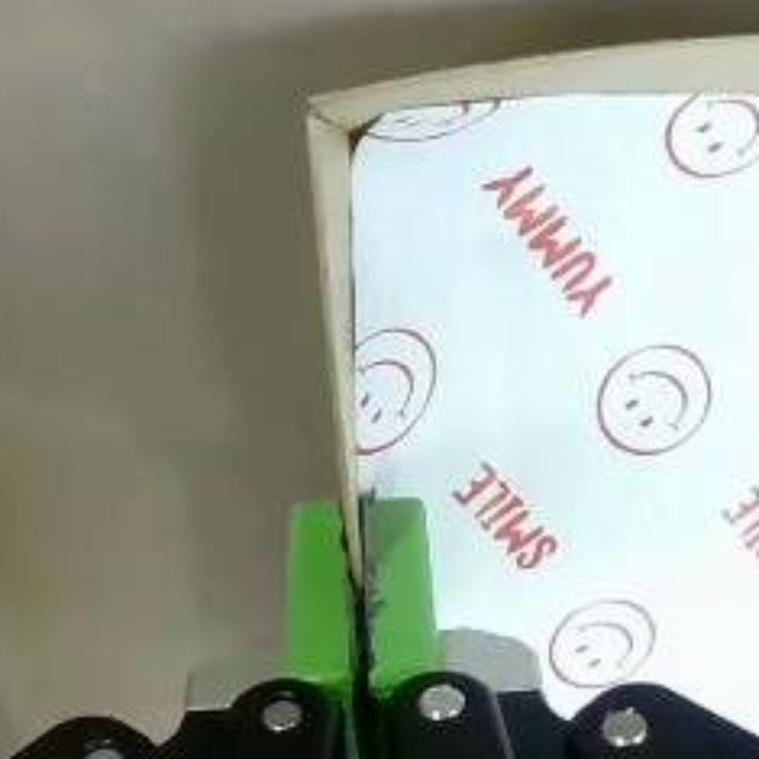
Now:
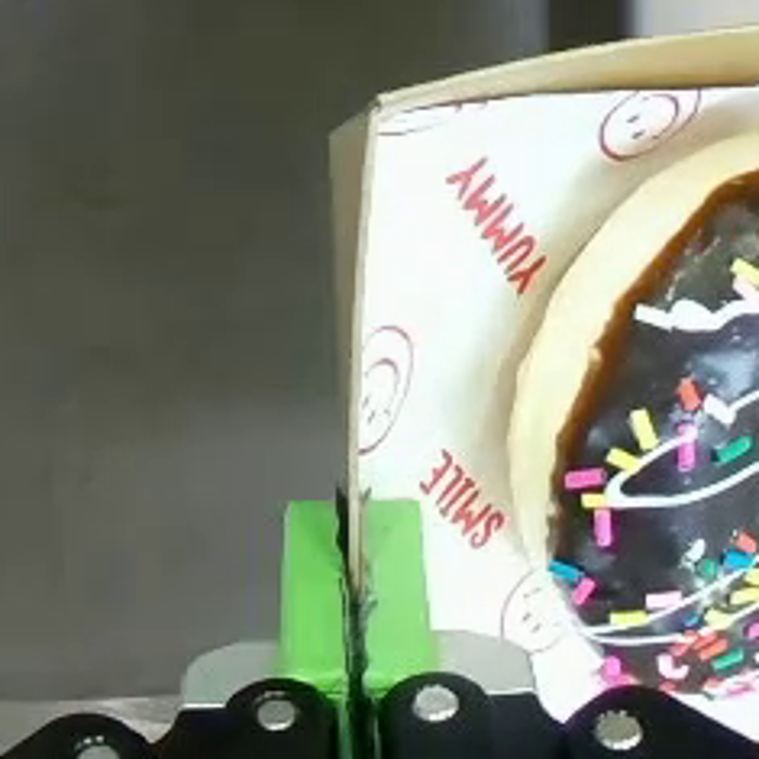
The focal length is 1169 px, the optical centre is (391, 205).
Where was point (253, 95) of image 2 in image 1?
out of view
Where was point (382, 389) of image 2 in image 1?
moved
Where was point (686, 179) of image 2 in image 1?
moved
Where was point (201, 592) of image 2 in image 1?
out of view
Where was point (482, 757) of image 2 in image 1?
on the gripper
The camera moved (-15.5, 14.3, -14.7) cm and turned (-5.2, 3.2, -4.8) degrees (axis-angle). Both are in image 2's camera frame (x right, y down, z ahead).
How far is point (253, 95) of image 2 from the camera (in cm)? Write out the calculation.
In image 1: out of view, so can't triangulate
Depth by eye ≈ 31.6 cm
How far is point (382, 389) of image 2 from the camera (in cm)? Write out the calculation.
In image 1: it moved, so can't triangulate
Depth by eye ≈ 15.0 cm
